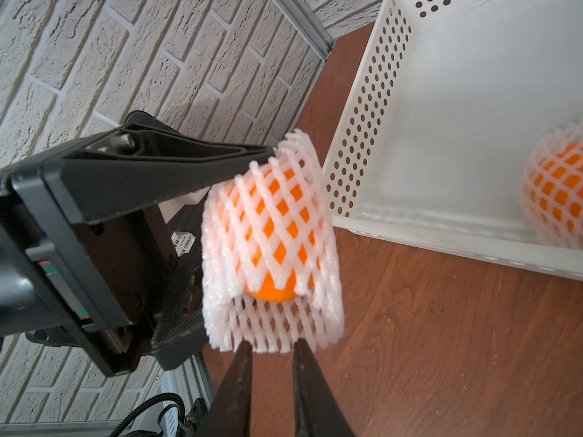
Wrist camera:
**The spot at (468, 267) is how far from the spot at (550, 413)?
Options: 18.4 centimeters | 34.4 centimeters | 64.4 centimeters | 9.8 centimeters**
9.8 centimeters

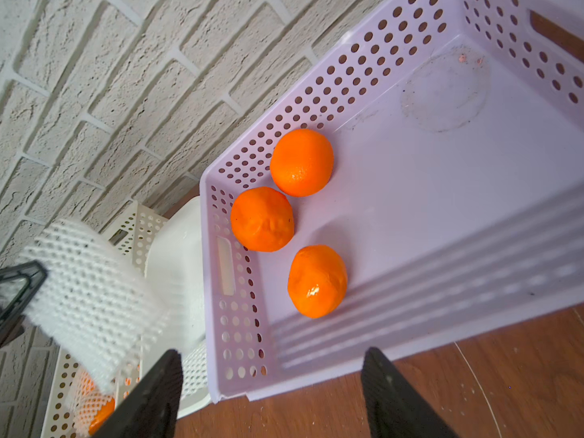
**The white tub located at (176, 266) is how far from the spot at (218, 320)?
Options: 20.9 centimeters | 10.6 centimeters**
20.9 centimeters

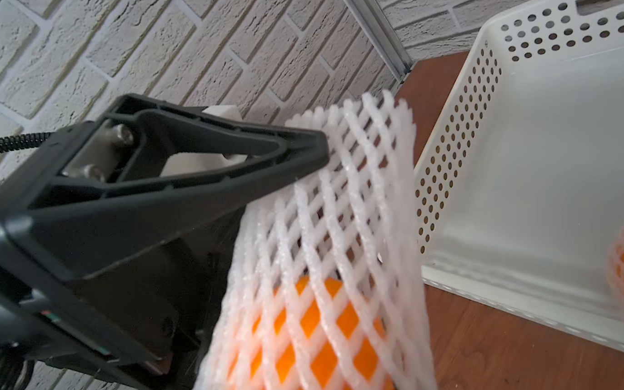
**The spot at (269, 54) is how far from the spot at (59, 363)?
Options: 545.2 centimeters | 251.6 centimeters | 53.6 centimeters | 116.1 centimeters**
53.6 centimeters

